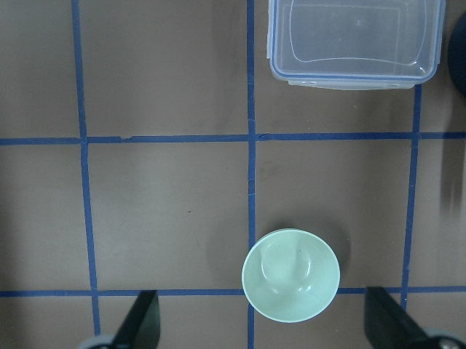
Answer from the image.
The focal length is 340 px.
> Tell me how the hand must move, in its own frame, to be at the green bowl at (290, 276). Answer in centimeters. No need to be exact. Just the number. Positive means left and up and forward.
[-7, -14, 34]
